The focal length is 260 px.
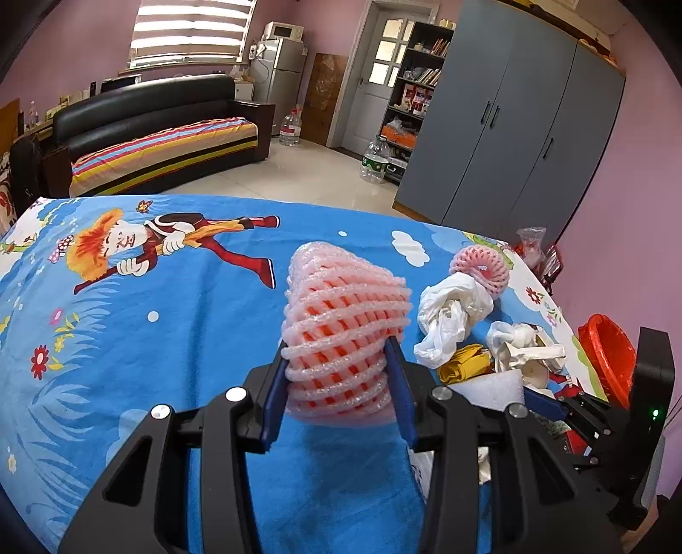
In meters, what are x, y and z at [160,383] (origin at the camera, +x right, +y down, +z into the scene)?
(-0.144, 0.083, 0.163)

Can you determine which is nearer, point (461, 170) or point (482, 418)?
point (482, 418)

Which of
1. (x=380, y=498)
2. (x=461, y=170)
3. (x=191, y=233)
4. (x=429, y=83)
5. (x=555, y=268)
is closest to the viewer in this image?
(x=380, y=498)

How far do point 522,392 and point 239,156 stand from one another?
2.219m

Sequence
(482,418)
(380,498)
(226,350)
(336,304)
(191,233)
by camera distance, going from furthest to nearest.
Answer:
(191,233) → (226,350) → (380,498) → (336,304) → (482,418)

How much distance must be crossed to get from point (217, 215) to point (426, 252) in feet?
1.064

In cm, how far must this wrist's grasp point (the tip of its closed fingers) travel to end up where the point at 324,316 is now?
3.5

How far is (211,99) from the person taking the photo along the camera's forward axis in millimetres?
1767

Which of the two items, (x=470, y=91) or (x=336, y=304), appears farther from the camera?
(x=470, y=91)

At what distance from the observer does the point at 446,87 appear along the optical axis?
4.124 ft

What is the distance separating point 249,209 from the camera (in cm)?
37.6

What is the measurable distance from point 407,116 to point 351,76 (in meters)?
0.988

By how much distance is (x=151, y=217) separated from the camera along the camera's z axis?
31.0 centimetres

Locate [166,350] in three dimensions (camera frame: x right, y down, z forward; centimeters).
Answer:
(-15.0, 6.1, 18.6)

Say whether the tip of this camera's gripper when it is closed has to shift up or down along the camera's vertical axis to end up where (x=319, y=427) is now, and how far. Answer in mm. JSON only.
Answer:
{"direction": "down", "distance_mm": 77}

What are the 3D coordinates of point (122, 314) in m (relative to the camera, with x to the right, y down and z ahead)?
(-0.216, 0.034, 0.193)

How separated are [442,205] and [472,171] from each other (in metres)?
0.339

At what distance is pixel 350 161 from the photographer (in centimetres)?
266.8

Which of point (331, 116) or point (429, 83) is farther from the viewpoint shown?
point (331, 116)

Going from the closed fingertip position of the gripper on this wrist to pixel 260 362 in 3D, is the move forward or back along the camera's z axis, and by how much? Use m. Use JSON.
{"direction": "forward", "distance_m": 0.078}

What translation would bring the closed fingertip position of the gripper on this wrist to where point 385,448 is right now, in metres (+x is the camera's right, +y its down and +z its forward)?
(0.037, 0.098, 0.044)

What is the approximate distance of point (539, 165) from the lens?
1.181m

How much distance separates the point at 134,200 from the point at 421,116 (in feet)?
7.648

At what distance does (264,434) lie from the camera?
63 millimetres

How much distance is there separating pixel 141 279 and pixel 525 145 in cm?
187.6

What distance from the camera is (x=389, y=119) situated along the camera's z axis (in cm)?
213.4

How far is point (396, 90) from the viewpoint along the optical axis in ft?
6.344
